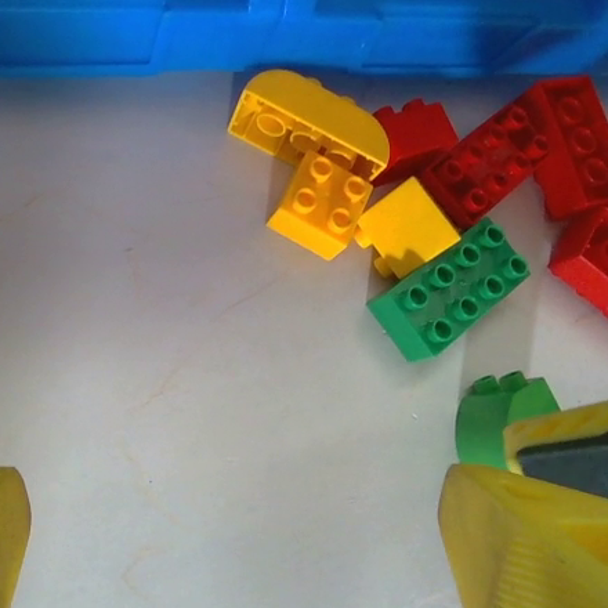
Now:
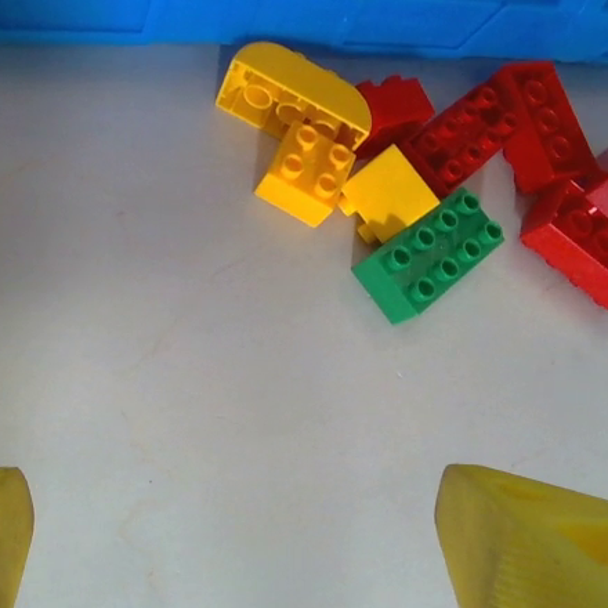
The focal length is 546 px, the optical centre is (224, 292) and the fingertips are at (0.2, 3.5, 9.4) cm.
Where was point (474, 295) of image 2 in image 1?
[498, 328]
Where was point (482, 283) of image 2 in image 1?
[507, 316]
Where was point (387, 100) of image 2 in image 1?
[407, 128]
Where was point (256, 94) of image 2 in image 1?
[269, 123]
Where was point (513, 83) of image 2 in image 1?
[546, 101]
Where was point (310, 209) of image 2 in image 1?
[323, 243]
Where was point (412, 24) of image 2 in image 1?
[435, 46]
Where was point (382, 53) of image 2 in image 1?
[404, 74]
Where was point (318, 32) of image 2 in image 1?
[334, 56]
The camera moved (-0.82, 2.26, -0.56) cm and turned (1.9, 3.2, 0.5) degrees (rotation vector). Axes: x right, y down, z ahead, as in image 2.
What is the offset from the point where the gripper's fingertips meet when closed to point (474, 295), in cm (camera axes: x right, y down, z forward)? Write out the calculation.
Match in image 1: (498, 328)
Lens distortion: small
Without the rotation = (498, 328) rotated by (-1.9, -3.2, -0.5) degrees = (462, 343)
Shift in y = 343 - 295 = 48 px
Pixels from centre = 343 - 292 = 51 px
Depth = (focal length * move down - pixels from centre * move ahead) / shift = (546 * 2.26 - 51 * (-0.56)) / 48 = (1233.96 - (-28.56)) / 48 = 1262.52 / 48 = 26.3 cm
Right of the camera = (x - centre x) * depth / focal length = (474 - 224) * 26.3 / 546 = 12.0 cm
Down from the camera = (y - centre y) * depth / focal length = (295 - 292) * 26.3 / 546 = 0.1 cm
Offset = (right, down, depth) - fingertips = (12.0, 0.1, 26.3) - (0.2, 3.5, 9.4) = (11.8, -3.4, 16.9) cm
Would the fingertips close on that exact spot? no
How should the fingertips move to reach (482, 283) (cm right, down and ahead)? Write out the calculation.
Match in image 1: (507, 316)
Lens distortion: small
Without the rotation = (507, 316) rotated by (-1.9, -3.2, -0.5) degrees = (470, 331)
Shift in y = 331 - 283 = 48 px
Pixels from centre = 331 - 292 = 39 px
Depth = (focal length * move down - pixels from centre * move ahead) / shift = (546 * 2.26 - 39 * (-0.56)) / 48 = (1233.96 - (-21.84)) / 48 = 1255.8 / 48 = 26.2 cm
Right of the camera = (x - centre x) * depth / focal length = (482 - 224) * 26.2 / 546 = 12.4 cm
Down from the camera = (y - centre y) * depth / focal length = (283 - 292) * 26.2 / 546 = -0.4 cm
Offset = (right, down, depth) - fingertips = (12.4, -0.4, 26.2) - (0.2, 3.5, 9.4) = (12.2, -3.9, 16.8) cm
Would the fingertips close on that exact spot? no
